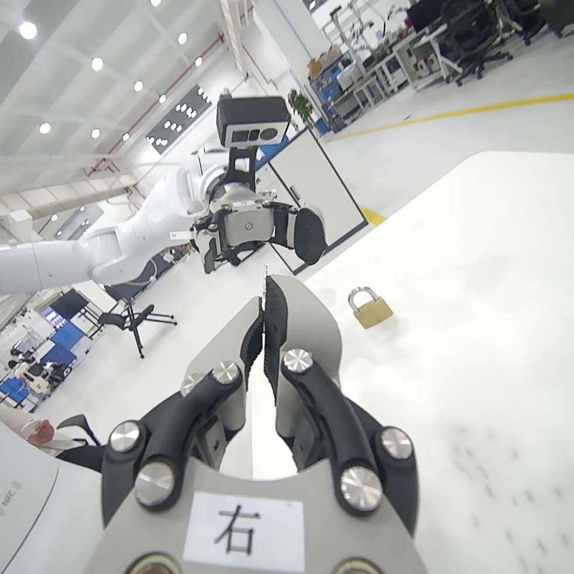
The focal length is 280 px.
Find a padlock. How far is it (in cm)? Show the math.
Pixel: (374, 312)
Edges: (354, 315), (380, 297)
Span in pixels = √((380 − 354)² + (315 − 297)²) = 32 px
Physical span ≈ 4.1 cm
Distance from the camera = focal length × physical span / span in pixels = 280 × 4.1 / 32 = 35.9 cm
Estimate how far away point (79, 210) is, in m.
5.663
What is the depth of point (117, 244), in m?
0.465
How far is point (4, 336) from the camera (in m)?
4.537
